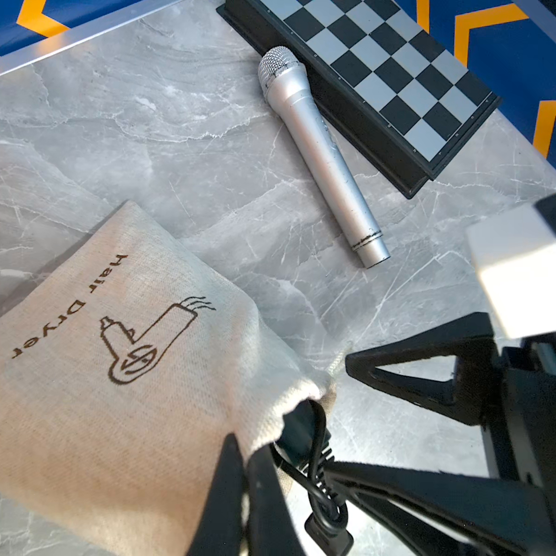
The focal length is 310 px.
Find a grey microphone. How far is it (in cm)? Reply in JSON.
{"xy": [285, 89], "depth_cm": 31.5}
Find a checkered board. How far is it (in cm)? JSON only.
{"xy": [396, 66], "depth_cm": 35.0}
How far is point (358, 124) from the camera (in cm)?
34.0
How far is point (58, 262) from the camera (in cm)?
27.2
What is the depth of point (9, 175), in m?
0.287
